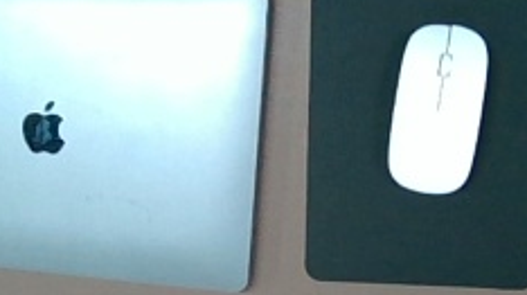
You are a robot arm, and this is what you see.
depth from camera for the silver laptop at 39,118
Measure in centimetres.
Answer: 60.7 centimetres
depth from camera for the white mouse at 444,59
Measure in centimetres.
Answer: 58.0 centimetres
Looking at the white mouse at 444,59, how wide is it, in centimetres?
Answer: 5.9 centimetres
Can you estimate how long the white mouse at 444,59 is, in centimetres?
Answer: 11.3 centimetres
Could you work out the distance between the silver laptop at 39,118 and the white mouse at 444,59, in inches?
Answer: 11.2 inches
